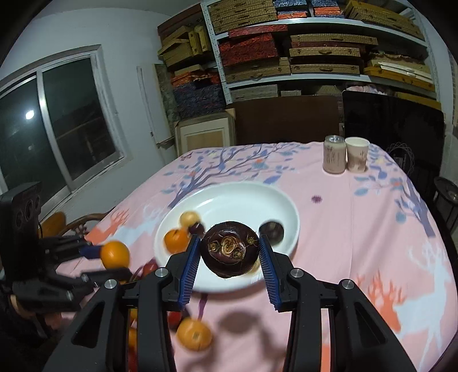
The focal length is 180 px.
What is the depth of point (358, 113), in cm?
86.2
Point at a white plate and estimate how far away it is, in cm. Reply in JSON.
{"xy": [252, 204], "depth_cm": 36.5}
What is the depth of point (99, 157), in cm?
115.4
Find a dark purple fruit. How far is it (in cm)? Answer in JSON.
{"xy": [229, 247], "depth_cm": 10.9}
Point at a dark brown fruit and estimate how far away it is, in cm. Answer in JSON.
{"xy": [197, 229], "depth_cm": 30.7}
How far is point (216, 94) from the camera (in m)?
1.415
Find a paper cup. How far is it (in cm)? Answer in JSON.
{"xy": [357, 145], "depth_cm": 35.0}
